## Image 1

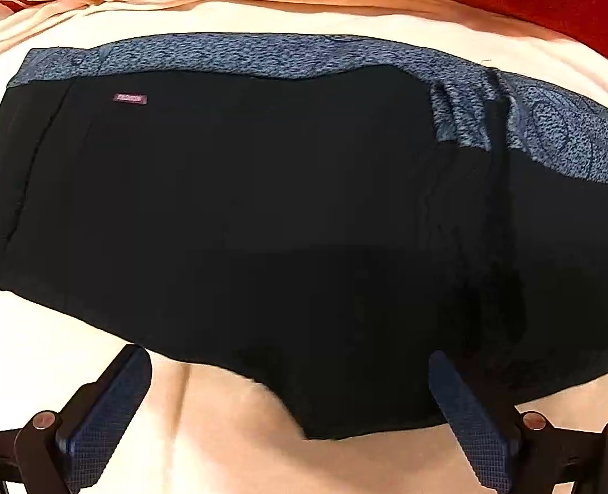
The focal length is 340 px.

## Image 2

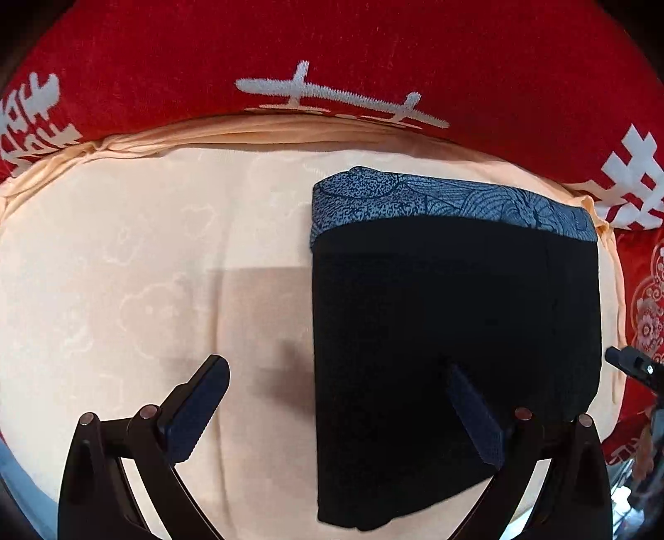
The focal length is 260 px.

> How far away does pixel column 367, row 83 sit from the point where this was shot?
125 millimetres
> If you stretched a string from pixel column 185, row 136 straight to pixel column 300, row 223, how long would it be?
132 millimetres
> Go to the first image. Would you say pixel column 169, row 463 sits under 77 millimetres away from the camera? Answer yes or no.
no
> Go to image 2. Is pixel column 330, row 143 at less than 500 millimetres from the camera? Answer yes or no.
yes
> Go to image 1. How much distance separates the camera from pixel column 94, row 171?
174 millimetres
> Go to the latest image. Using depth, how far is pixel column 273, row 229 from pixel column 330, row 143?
92 millimetres
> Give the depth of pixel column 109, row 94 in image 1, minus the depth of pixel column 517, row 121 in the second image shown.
50 millimetres
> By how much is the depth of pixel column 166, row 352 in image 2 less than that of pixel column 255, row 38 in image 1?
28 millimetres
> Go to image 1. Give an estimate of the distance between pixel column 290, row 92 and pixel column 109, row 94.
123 millimetres
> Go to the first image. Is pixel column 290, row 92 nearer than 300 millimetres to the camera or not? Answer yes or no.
yes
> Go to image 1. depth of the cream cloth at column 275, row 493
153 millimetres
